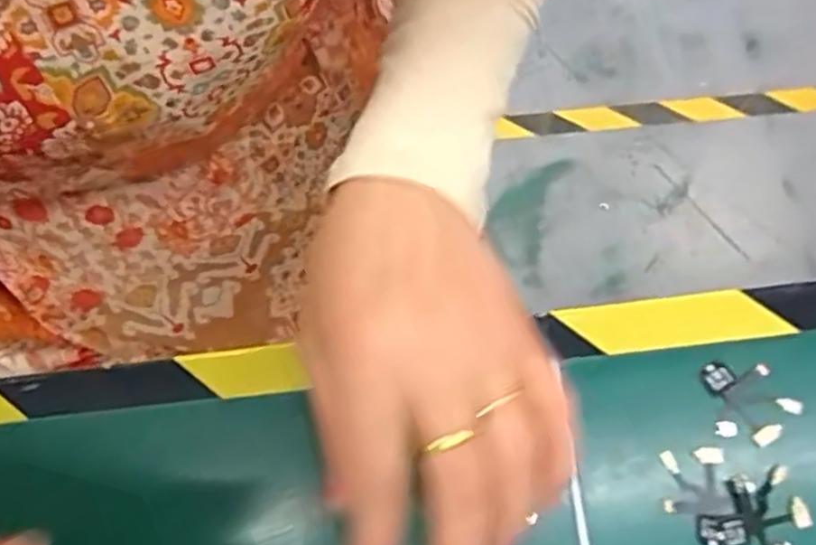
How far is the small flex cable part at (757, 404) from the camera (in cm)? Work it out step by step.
Opposite edges: (699, 370), (803, 412)
Real size: about 4.3 cm
Size in pixels = sqrt((803 - 699)^2 + (412 - 370)^2) = 112 px
Focal length: about 720 px
Distance = focal length * real size / size in pixels = 720 * 4.3 / 112 = 27.6 cm
